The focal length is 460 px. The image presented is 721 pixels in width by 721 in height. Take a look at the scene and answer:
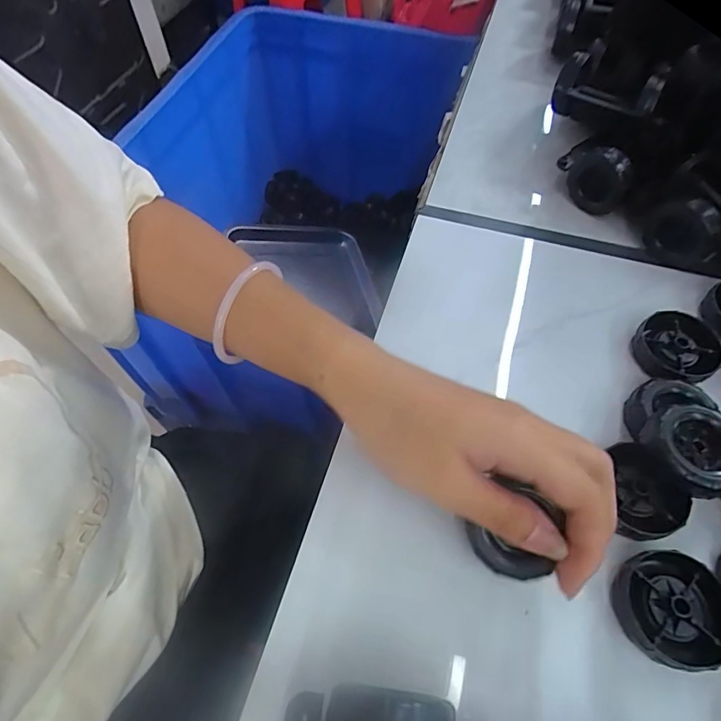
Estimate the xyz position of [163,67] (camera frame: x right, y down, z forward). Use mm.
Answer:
(-816, -1218, 1929)

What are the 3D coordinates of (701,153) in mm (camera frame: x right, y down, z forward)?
(230, -139, 305)

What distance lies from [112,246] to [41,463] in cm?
11.9

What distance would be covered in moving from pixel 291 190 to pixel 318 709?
97.9 cm

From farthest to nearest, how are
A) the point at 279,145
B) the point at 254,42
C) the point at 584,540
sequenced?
the point at 279,145 > the point at 254,42 > the point at 584,540

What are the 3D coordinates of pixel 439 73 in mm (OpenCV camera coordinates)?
(139, -501, 801)

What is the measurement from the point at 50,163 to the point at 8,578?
0.20 meters

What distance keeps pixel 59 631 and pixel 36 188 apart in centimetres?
24.1

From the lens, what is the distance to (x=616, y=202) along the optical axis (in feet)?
1.11

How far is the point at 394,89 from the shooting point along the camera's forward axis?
2.723 feet

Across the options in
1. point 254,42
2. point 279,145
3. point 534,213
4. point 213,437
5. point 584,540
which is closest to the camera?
point 584,540

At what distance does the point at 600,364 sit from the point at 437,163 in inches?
9.02

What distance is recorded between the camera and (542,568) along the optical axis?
205 millimetres

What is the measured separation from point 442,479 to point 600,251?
239mm

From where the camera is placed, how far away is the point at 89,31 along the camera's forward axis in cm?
126.6

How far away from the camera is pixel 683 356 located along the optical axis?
0.893ft

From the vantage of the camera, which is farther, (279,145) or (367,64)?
(279,145)

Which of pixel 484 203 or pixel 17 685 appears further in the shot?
pixel 484 203

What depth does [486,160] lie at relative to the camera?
401 mm

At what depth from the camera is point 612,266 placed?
326mm

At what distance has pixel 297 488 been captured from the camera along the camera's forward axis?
0.46 meters

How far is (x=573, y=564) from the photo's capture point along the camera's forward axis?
18.8 cm

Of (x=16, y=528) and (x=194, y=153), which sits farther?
(x=194, y=153)
